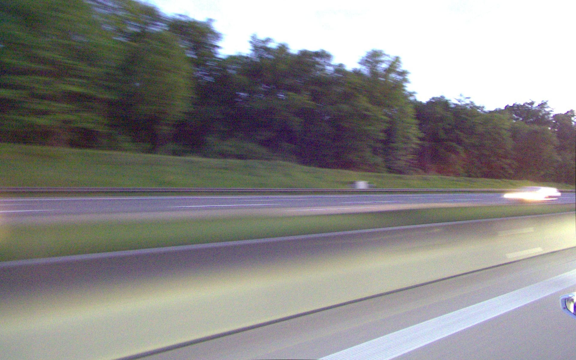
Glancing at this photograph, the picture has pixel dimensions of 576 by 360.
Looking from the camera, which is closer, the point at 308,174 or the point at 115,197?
the point at 115,197

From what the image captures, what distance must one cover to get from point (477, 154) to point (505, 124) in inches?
363

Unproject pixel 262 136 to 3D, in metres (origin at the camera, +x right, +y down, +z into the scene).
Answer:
(-4.08, -6.33, 42.86)

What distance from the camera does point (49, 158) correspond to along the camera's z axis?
26.3m

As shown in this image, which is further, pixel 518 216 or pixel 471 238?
pixel 518 216

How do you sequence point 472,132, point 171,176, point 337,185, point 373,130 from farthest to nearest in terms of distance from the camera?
point 472,132
point 373,130
point 337,185
point 171,176

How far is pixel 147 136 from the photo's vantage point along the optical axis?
142 ft

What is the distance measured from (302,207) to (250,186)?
1480 cm

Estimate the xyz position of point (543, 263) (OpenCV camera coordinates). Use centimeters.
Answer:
(496, 153, 578)

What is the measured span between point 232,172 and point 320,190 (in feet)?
33.3

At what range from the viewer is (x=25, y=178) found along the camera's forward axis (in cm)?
2247

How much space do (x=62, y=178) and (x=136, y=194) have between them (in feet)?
18.6

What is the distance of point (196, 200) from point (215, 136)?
22427 mm

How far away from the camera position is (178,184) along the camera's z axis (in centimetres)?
2776

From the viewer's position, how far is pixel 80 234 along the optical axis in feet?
11.4

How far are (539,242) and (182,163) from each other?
30900mm

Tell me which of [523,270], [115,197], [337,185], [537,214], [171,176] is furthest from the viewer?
[337,185]

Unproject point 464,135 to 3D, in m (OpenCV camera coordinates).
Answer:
(39.42, -10.23, 66.68)

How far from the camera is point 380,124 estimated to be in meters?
48.3

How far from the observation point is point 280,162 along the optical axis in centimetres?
3871

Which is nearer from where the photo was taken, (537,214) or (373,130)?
(537,214)

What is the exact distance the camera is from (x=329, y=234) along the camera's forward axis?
3905mm

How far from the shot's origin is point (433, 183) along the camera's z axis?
50.3m
